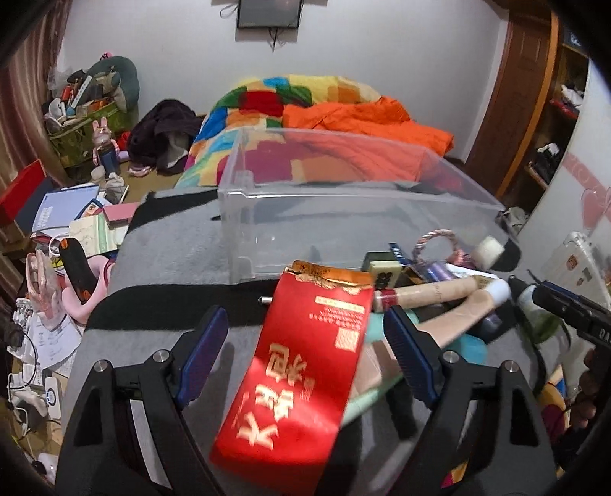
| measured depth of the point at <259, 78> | 131.9 cm |
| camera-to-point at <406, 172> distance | 30.8 cm |
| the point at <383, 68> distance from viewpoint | 133.2 cm |
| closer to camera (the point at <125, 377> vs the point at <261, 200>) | the point at <125, 377> |
